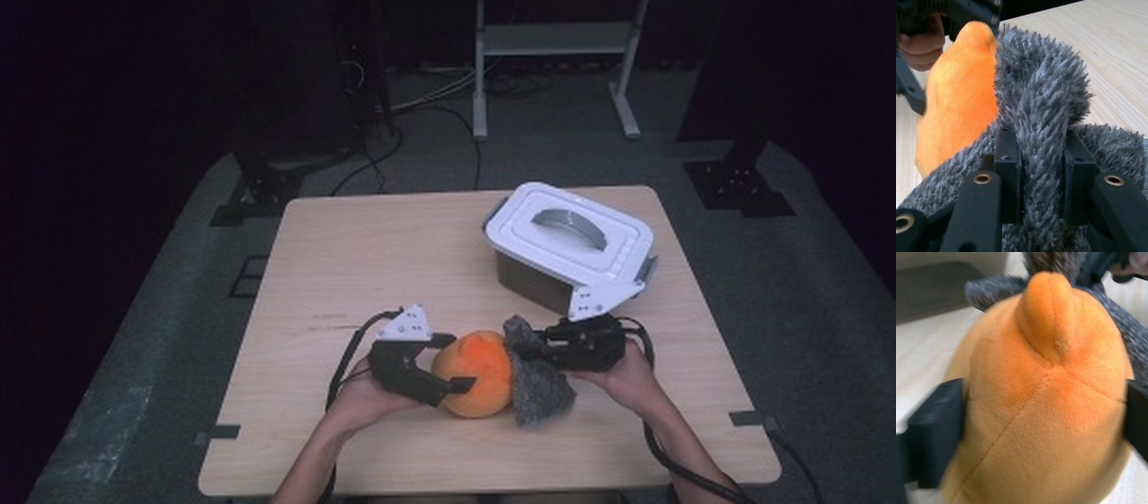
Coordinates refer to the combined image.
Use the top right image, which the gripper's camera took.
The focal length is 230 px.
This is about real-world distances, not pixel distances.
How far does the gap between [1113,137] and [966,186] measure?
7.0cm

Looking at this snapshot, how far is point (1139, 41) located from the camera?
0.39m

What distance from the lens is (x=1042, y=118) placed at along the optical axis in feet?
0.27

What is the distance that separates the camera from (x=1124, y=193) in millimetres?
64

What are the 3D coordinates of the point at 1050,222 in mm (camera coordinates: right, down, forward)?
(10, 32, 76)

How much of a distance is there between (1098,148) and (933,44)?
19.9cm

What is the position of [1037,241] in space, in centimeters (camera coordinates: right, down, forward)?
(0.5, 3.8, 7.5)

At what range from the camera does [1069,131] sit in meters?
0.10

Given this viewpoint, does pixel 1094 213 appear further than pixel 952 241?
Yes

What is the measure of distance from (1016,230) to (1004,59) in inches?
2.52

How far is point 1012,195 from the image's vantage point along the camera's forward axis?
0.243ft

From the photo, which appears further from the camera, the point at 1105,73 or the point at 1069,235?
the point at 1105,73

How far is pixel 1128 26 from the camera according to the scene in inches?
16.82

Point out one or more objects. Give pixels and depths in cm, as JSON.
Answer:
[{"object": "orange plush", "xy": [958, 89], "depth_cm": 12.3}]

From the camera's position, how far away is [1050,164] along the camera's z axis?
0.08 m

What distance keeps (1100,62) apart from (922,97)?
0.29m

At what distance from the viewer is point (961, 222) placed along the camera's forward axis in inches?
2.02

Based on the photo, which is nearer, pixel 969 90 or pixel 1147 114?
pixel 969 90
